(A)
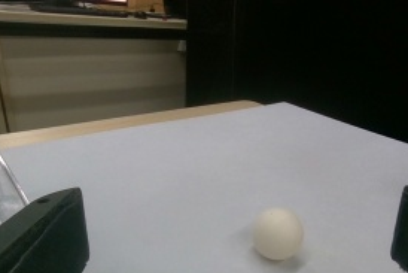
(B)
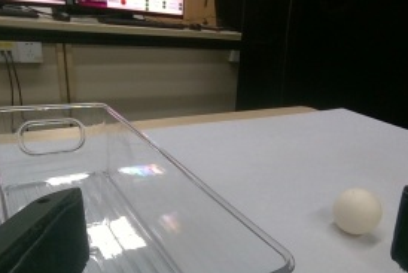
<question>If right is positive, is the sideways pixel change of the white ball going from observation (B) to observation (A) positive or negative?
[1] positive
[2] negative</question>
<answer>[2]</answer>
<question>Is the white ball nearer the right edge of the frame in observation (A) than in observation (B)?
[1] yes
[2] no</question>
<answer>[2]</answer>
